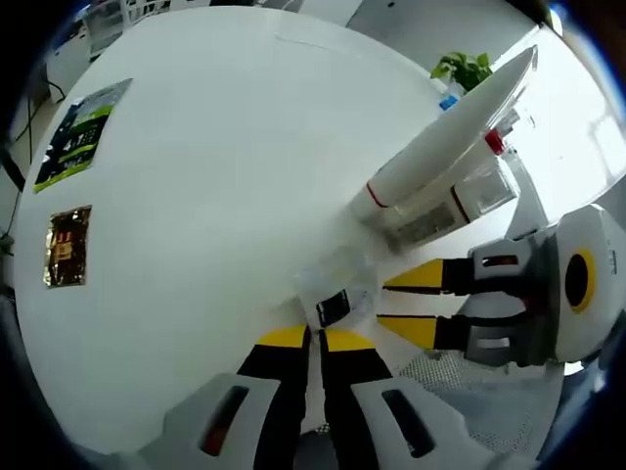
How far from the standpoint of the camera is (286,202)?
0.517 feet

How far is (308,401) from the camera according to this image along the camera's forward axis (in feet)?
0.360

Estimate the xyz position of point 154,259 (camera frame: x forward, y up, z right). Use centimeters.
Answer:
(10.4, -1.6, -10.6)

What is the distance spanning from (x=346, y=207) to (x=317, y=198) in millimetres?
28

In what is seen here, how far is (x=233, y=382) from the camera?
0.051 meters

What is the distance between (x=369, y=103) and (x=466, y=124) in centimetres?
26.4

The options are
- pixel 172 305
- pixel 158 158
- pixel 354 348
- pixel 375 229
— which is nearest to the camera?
pixel 354 348

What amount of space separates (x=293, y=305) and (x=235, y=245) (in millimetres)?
56

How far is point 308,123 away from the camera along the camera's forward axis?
7.93 inches

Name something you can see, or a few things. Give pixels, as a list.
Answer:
- green potted plant (464, 70)

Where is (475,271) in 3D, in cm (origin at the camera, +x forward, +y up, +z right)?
(10.4, -2.3, 10.2)

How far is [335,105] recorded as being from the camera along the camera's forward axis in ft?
0.785

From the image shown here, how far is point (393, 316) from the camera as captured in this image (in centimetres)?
13.1

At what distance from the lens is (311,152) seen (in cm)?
18.7

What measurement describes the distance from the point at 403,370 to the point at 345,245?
0.126 m

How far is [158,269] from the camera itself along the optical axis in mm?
104

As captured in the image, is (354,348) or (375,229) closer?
(354,348)

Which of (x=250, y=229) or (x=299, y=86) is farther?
(x=299, y=86)
